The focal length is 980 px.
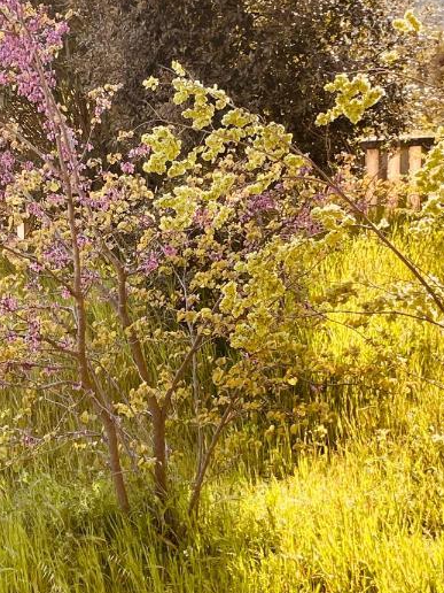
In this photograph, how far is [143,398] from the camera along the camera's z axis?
3230 millimetres

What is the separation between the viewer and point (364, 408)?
394 centimetres

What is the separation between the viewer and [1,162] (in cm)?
305

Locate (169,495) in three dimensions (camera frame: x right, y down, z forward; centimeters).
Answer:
(-17, 63, 309)

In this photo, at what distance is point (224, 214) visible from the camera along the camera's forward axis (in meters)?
2.30

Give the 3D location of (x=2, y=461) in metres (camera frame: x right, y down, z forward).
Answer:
(-0.87, 0.65, 3.87)

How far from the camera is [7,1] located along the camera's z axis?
9.26 feet

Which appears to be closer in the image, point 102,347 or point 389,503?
point 389,503

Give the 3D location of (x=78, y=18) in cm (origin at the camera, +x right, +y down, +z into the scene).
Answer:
(-88, -169, 592)

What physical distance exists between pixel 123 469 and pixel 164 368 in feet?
1.34

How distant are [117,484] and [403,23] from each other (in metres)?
1.61

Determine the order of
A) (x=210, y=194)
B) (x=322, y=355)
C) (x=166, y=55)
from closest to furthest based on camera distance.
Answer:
(x=210, y=194) → (x=322, y=355) → (x=166, y=55)

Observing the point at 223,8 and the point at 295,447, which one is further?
the point at 223,8

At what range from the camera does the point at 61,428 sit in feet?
13.6

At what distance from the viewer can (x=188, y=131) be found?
526 cm

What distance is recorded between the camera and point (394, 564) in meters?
2.69

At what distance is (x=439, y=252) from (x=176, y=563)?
3.83 m

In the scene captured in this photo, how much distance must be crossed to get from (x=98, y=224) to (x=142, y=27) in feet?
7.84

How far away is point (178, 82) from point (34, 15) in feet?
2.71

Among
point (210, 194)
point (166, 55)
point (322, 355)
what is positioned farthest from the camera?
point (166, 55)

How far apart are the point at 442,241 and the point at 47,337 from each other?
391cm

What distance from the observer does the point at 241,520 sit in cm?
305
